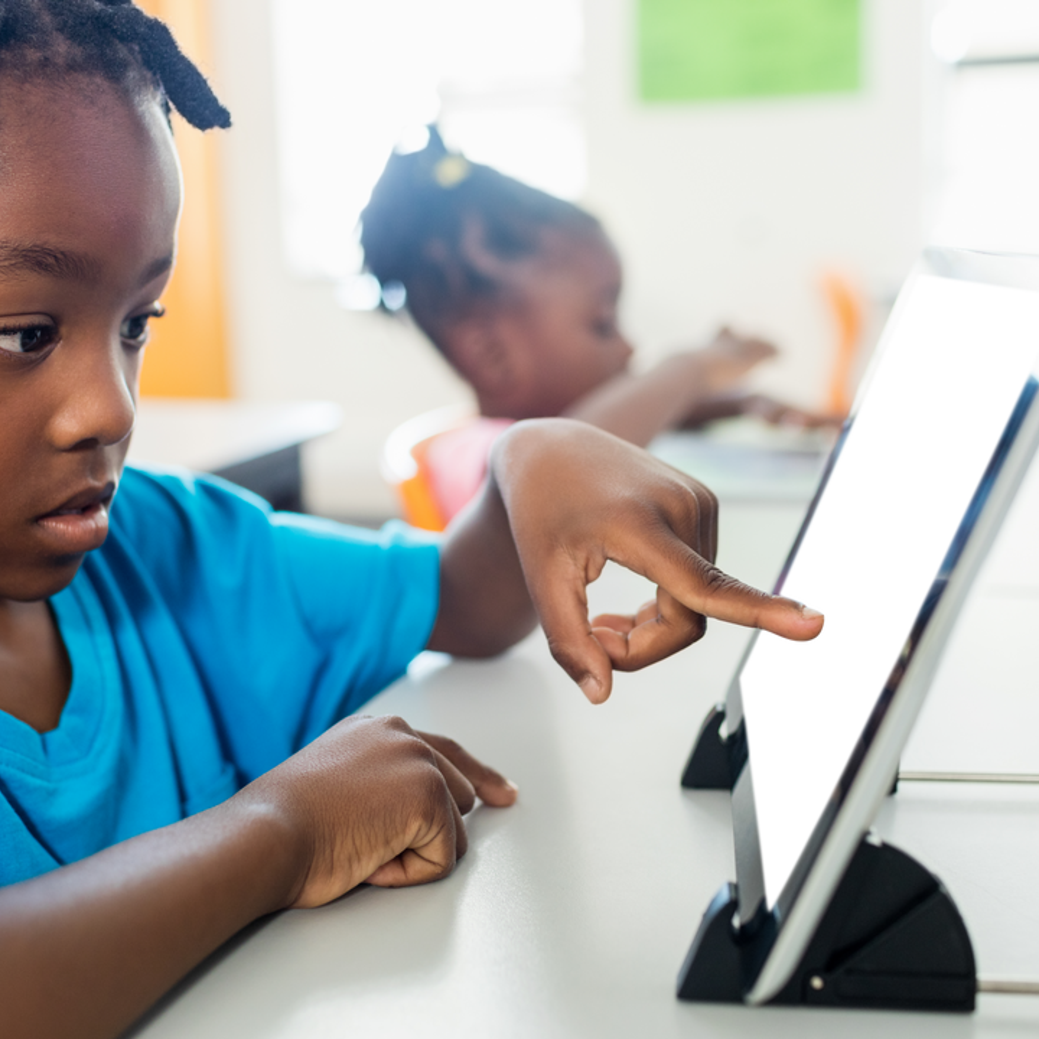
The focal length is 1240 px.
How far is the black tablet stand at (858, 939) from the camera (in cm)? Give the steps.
Edges: (681, 967), (976, 980)
Real size ≈ 10.7 cm
Size in pixels = √((976 − 681)² + (980 − 967)²) = 295 px
Depth = focal length × real size / size in pixels = 1240 × 10.7 / 295 = 45.0 cm
